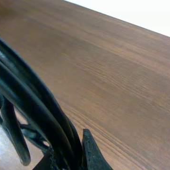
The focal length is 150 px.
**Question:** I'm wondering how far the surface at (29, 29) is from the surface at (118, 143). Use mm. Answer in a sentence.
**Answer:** Measured point to point, the surface at (118, 143) and the surface at (29, 29) are 536 millimeters apart.

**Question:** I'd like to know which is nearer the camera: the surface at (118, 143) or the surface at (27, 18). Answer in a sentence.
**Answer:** For the surface at (118, 143) versus the surface at (27, 18), closer to the camera is the surface at (118, 143).

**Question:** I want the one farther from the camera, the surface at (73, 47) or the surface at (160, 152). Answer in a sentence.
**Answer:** Comparing how far the surface at (73, 47) and the surface at (160, 152) are from the camera, the farther is the surface at (73, 47).

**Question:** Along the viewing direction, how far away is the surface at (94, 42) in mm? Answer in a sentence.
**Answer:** Along the camera's viewing axis, the surface at (94, 42) is 558 millimeters out.

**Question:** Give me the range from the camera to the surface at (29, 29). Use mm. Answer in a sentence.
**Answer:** The depth of the surface at (29, 29) is 615 millimeters.

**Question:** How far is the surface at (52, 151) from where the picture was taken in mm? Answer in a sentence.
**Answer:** The surface at (52, 151) lies at roughly 66 millimeters from the camera.

